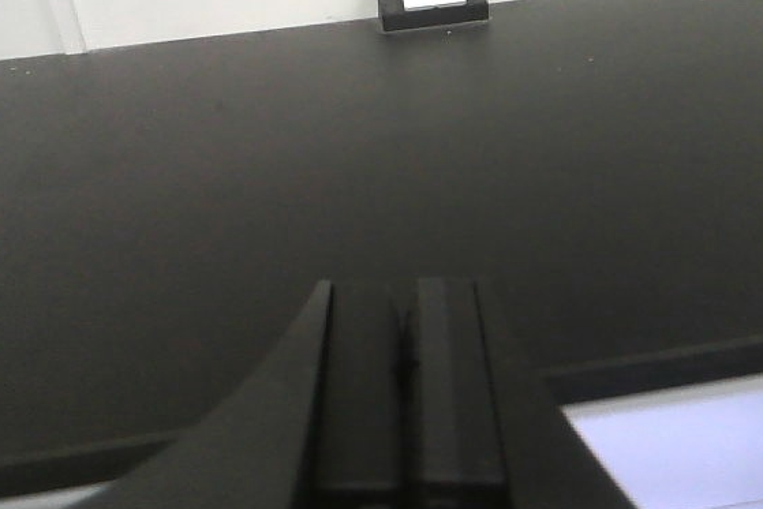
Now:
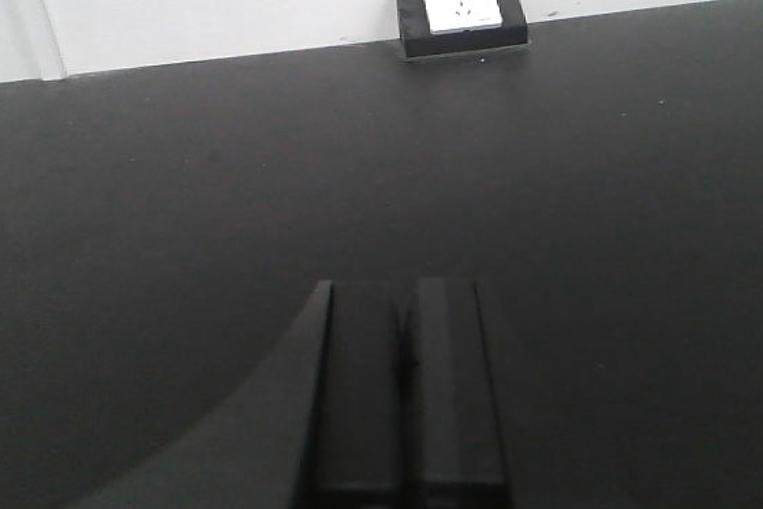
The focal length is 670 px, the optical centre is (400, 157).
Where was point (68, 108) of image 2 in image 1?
[94, 75]
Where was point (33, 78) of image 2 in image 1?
[57, 52]
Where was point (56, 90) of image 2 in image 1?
[78, 63]
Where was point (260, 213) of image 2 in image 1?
[264, 144]
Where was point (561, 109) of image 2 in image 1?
[510, 68]
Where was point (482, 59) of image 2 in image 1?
[449, 31]
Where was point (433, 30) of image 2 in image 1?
[407, 7]
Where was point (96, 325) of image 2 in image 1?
[143, 216]
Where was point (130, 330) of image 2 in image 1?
[170, 218]
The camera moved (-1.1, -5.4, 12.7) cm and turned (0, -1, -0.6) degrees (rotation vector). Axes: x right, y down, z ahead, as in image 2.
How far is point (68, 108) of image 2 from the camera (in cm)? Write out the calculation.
Same point in image 1: (94, 75)
Lens distortion: small
Without the rotation = (94, 75) rotated by (0, 1, 0.6) degrees = (109, 73)
Parallax in x = 109 - 68 = 41 px
Pixels from centre = 109 - 400 = -291 px
Depth = (focal length * move right - pixels from centre * move ahead) / parallax = (670 * (-1.1) - (-291) * 12.7) / 41 = (-737 - (-3695.7)) / 41 = 2958.7 / 41 = 72.2 cm
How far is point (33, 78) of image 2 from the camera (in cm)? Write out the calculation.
Same point in image 1: (57, 52)
Lens distortion: small
Without the rotation = (57, 52) rotated by (0, 1, 0.6) degrees = (73, 49)
Parallax in x = 73 - 33 = 40 px
Pixels from centre = 73 - 400 = -327 px
Depth = (focal length * move right - pixels from centre * move ahead) / parallax = (670 * (-1.1) - (-327) * 12.7) / 40 = (-737 - (-4152.9)) / 40 = 3415.9 / 40 = 85.4 cm
